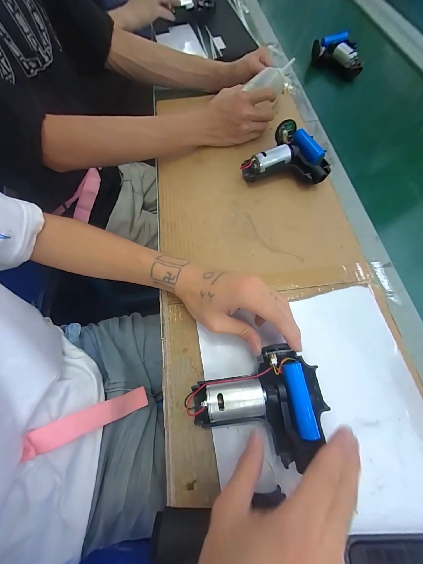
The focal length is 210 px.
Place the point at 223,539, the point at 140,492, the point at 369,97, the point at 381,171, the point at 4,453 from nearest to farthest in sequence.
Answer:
the point at 223,539 → the point at 4,453 → the point at 140,492 → the point at 369,97 → the point at 381,171

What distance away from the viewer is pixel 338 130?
61.1cm

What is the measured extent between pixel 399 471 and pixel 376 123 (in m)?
0.73

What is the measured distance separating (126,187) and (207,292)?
503mm

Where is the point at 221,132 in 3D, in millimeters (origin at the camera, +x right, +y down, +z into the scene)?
(19, -272, 383)

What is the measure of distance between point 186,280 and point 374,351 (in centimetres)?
24.3

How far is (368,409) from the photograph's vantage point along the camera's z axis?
0.24 m

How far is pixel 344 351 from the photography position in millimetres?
261

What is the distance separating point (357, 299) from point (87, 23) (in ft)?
2.19

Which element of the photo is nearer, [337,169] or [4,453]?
[4,453]

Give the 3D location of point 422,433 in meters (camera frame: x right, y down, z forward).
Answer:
(0.223, 0.160, 0.224)

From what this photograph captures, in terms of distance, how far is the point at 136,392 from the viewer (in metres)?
0.36

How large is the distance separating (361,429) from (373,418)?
19 millimetres

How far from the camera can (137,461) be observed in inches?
12.95

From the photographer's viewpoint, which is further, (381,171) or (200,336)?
(381,171)

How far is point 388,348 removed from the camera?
25.3 cm

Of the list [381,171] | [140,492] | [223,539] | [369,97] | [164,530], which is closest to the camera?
[223,539]

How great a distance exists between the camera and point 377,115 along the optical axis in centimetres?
54.0

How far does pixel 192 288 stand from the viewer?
24.3 centimetres

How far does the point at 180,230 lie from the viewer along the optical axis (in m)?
0.34

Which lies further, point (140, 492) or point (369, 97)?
point (369, 97)

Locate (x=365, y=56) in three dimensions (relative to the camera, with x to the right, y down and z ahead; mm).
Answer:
(339, -497, 467)

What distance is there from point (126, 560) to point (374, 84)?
1062mm
